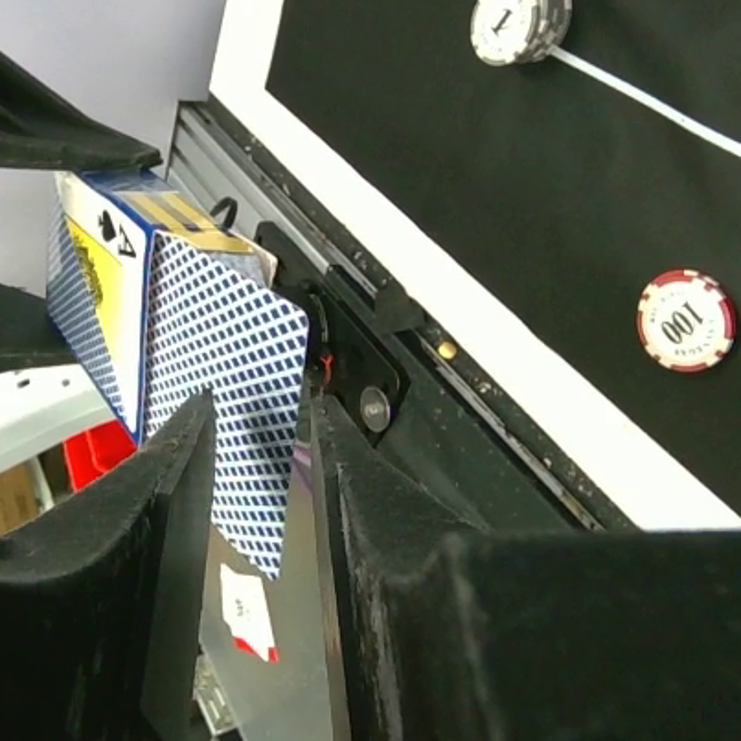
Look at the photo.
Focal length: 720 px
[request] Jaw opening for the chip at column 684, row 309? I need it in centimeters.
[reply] 4 cm
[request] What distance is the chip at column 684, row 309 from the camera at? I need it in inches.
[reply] 12 in
